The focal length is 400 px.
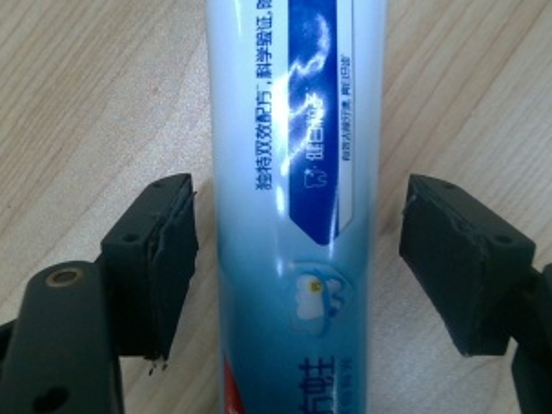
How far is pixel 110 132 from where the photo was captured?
115mm

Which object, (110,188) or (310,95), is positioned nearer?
(310,95)

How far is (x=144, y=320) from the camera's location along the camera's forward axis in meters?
0.074

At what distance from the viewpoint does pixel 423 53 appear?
114 mm

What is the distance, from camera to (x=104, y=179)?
0.380ft

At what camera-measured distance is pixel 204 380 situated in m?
0.120

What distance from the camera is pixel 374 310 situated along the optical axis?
0.120 m

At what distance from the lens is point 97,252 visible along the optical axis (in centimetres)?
11.7

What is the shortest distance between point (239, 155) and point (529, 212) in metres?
0.089

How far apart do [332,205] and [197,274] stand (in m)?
0.052

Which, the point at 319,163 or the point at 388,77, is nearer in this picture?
the point at 319,163

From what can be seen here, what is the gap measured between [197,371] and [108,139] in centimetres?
7.4

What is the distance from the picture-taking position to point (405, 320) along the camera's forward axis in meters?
0.119

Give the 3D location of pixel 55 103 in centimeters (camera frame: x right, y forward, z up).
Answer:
(-6.4, 11.4, 3.0)

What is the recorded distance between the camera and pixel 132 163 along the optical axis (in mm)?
115

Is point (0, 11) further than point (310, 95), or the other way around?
point (0, 11)

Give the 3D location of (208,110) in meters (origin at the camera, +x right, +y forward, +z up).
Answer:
(-0.019, 0.115, 0.028)

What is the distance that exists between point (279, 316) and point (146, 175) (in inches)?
2.33

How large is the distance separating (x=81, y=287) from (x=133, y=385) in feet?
0.225

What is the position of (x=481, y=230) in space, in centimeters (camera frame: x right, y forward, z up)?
(3.8, 7.3, -0.4)

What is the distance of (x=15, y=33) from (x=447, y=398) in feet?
0.550
